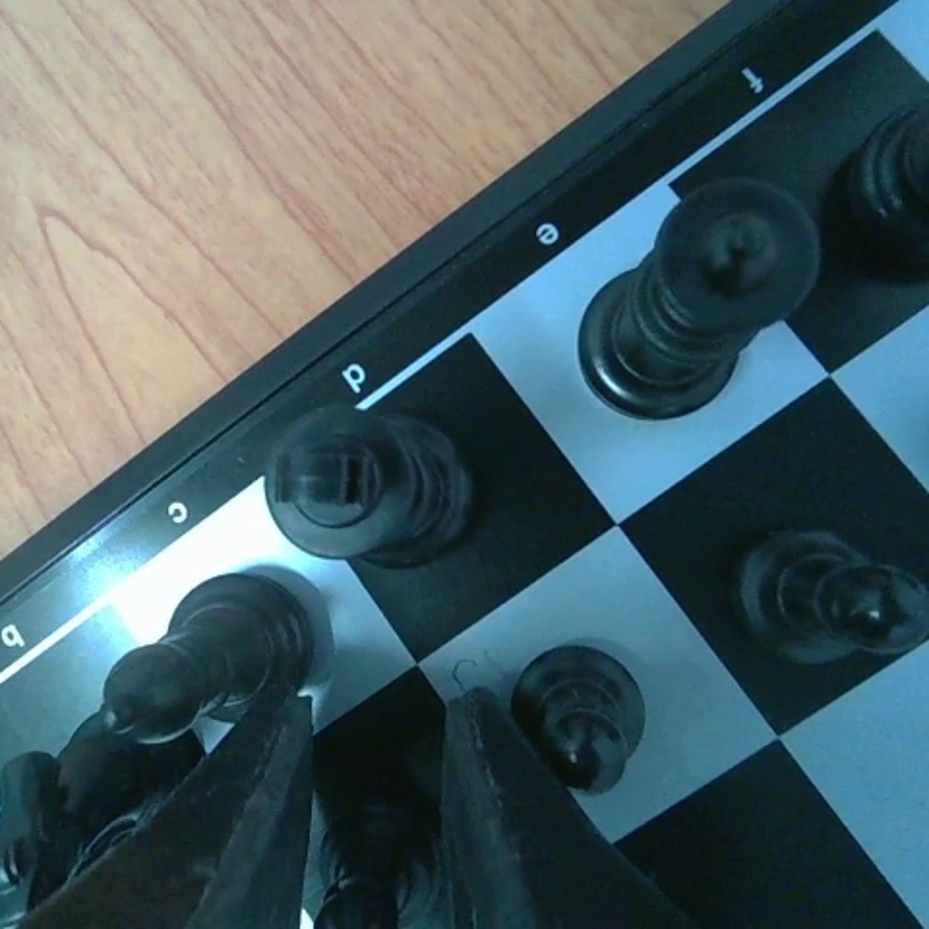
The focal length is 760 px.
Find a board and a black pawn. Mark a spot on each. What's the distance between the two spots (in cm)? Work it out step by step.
Board: pixel (790, 794), depth ≈ 9.0 cm
Black pawn: pixel (579, 707), depth ≈ 8.3 cm
Difference in the image plane ≈ 3.0 cm
Depth difference = 9.0 − 8.3 = 0.7 cm
Total distance = √(difference in the image plane² + depth difference²) = √(3.0² + 0.7²) = 3.1 cm
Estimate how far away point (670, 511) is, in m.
0.10
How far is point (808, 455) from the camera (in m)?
0.09
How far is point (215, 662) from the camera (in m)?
0.08
